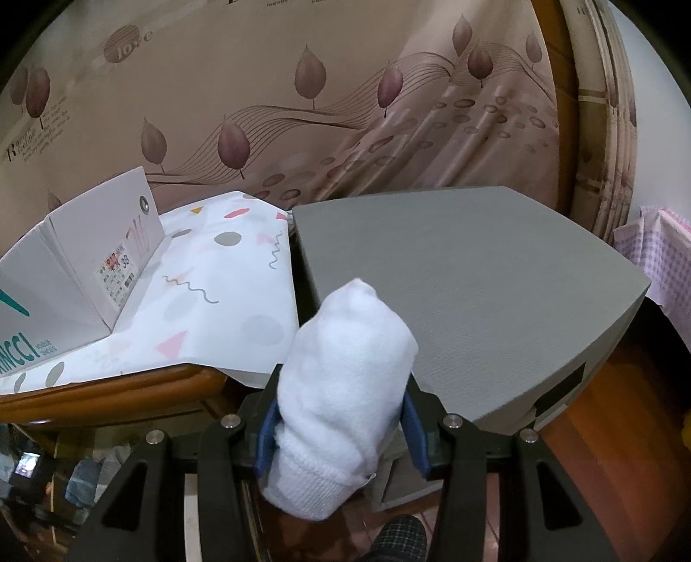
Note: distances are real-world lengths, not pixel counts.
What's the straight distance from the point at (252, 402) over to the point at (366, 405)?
4.1 centimetres.
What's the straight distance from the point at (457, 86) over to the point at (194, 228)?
51.7 centimetres.
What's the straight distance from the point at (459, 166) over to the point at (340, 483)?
55.2 centimetres.
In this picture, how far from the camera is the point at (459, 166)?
44.9 centimetres.
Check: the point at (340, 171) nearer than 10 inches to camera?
No.
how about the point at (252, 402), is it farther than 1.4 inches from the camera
Yes.
